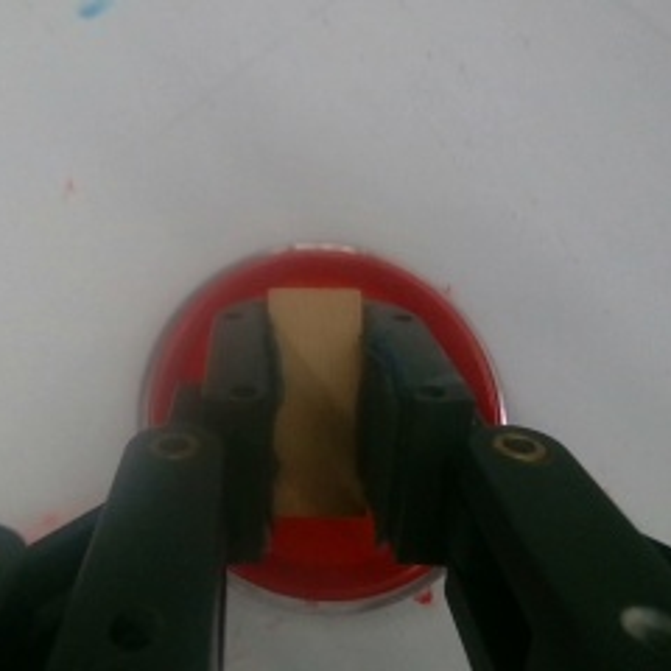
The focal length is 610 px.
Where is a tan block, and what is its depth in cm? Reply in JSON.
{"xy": [314, 401], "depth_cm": 9.7}
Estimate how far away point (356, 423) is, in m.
0.10
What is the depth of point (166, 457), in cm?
7.1
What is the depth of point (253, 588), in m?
0.13
